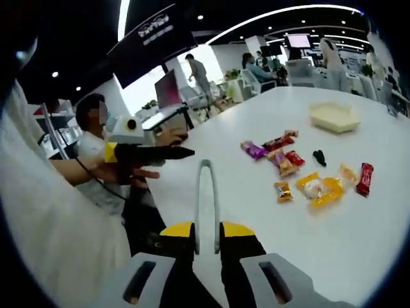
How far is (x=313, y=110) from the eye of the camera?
0.353 m

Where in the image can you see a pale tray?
[334,116]

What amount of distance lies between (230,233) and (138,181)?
0.255 meters

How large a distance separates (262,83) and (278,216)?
2389 mm

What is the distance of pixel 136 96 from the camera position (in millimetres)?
3377

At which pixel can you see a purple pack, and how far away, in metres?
(253,150), 0.314 metres

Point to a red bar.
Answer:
[364, 179]

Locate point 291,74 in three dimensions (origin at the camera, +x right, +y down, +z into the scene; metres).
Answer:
(1.309, -1.327, 1.519)

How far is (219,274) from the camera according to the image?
134 millimetres

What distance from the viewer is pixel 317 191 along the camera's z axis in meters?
0.153

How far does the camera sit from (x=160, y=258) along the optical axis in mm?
51

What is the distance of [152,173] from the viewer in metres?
0.274

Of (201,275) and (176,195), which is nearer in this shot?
(201,275)

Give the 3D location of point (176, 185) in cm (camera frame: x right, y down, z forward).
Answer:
(-7.9, 6.5, 33.5)

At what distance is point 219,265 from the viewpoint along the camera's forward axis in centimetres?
14.5

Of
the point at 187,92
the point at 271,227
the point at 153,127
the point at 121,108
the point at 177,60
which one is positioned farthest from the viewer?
the point at 177,60

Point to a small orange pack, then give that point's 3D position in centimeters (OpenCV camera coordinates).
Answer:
(282, 190), at (12.5, 5.2, 19.8)

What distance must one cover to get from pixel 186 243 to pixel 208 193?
0.205 metres

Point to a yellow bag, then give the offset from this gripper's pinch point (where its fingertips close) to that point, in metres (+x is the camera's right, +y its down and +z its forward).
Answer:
[320,188], offset (0.164, -0.011, 0.025)

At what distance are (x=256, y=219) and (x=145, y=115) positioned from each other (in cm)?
261.4

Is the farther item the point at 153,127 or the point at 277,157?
the point at 153,127

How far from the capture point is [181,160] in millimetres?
430

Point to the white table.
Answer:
(359,250)
